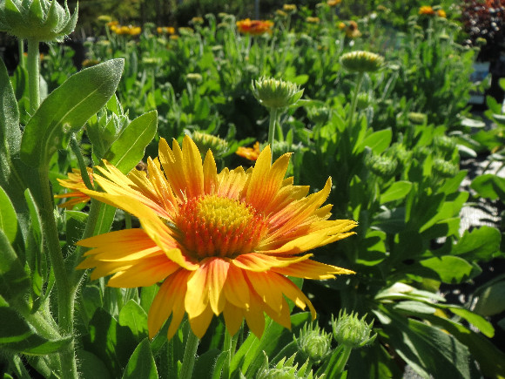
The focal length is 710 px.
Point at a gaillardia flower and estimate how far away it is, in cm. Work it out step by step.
Location: (213, 238)
Edge pixels: (83, 240), (352, 272)
Size in the image = √((352 - 83)² + (272 - 240)²) = 271 px
Physical size ≈ 8.3 cm
Depth = focal length · physical size / size in the image = 710 · 8.3 / 271 = 21.7 cm
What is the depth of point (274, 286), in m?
0.20
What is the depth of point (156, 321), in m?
0.19
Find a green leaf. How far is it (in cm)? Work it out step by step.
Location: (68, 111)
Edge pixels: (22, 159), (118, 59)
Size in the image = √((118 - 22)² + (159 - 59)²) = 139 px
Physical size ≈ 3.9 cm
Depth = focal length · physical size / size in the image = 710 · 3.9 / 139 = 19.9 cm
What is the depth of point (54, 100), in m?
0.20
